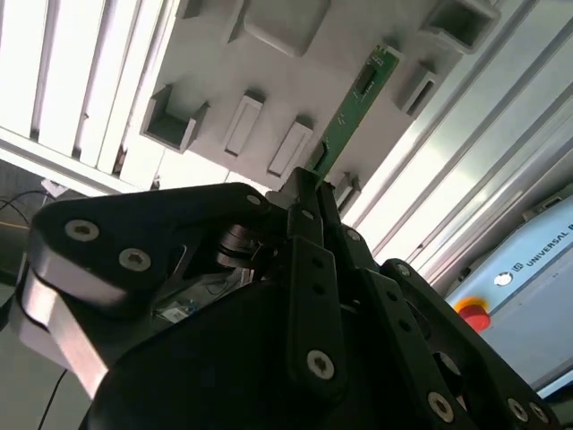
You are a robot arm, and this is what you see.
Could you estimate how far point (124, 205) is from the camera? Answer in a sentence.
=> The estimated depth of point (124, 205) from the camera is 3.4 inches.
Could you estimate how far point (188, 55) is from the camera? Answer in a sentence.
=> The estimated depth of point (188, 55) from the camera is 11.1 inches.
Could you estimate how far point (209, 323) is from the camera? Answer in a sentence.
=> The estimated depth of point (209, 323) from the camera is 2.8 inches.
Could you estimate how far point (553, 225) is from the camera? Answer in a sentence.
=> The estimated depth of point (553, 225) from the camera is 12.5 inches.
